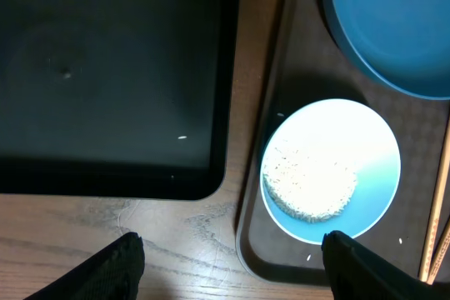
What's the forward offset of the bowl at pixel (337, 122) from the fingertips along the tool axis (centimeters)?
Something like 15.2 cm.
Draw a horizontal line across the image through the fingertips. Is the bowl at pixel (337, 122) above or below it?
In the image, the bowl at pixel (337, 122) is above the fingertips.
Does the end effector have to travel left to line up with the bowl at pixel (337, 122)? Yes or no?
No
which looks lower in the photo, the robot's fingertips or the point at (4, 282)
The point at (4, 282) is lower in the photo.
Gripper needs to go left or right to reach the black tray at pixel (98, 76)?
From what I can see, left.
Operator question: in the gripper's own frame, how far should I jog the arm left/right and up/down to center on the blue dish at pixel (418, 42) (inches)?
The sideways and vertical offset from the gripper's axis to the blue dish at pixel (418, 42) is 7.2 in to the right and 2.0 in up.
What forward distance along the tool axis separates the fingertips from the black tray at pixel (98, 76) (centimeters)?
Approximately 16.0 cm.
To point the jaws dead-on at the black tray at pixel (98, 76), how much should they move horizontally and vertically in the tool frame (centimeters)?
In gripper coordinates, pointing the fingers straight at the black tray at pixel (98, 76) calls for a shift of 11.1 cm to the left and 2.9 cm up.
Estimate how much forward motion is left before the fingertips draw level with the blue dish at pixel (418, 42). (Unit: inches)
8.2 in in the pointing direction.
